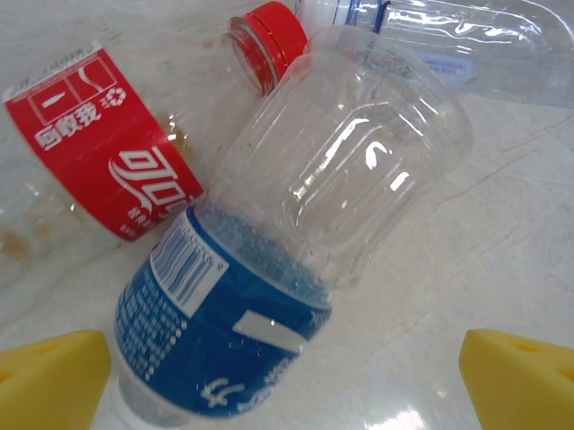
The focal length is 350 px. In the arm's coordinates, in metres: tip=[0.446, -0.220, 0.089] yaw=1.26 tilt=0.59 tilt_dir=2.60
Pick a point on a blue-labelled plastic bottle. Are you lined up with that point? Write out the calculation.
Blue-labelled plastic bottle: at (224, 305)
Going straight down, the gripper lands at: (281, 343)
Gap right in the image ~ -0.015 m
Gap up in the image ~ 0.011 m
Image right, in the arm's axes = (cos(yaw), sin(yaw)) = (cos(1.26), sin(1.26)) = (0.306, 0.952)
Image up, in the arm's axes = (-sin(yaw), cos(yaw)) = (-0.952, 0.306)
Move = gap right * image right + gap up * image up = -0.015 * (0.306, 0.952) + 0.011 * (-0.952, 0.306) = (-0.015, -0.011) m
New position = tip + move = (0.446, -0.220) + (-0.015, -0.011) = (0.431, -0.231) m
Distance to move = sqrt((-0.015)**2 + (-0.011)**2) = 0.019 m
Lined up (within 0.02 m)? 0.019 < 0.02, so yes
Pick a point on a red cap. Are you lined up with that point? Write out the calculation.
Red cap: at (269, 31)
Going straight down, the gripper lands at: (281, 343)
Gap right in the image ~ -0.001 m
Gap up in the image ~ 0.102 m
Image right, in the arm's axes = (cos(yaw), sin(yaw)) = (cos(1.26), sin(1.26)) = (0.306, 0.952)
Image up, in the arm's axes = (-sin(yaw), cos(yaw)) = (-0.952, 0.306)
Move = gap right * image right + gap up * image up = -0.001 * (0.306, 0.952) + 0.102 * (-0.952, 0.306) = (-0.097, 0.030) m
New position = tip + move = (0.446, -0.220) + (-0.097, 0.030) = (0.349, -0.190) m
Distance to move = sqrt((-0.097)**2 + 0.030**2) = 0.102 m
Lined up (within 0.02 m)? 0.102 >= 0.02, so no
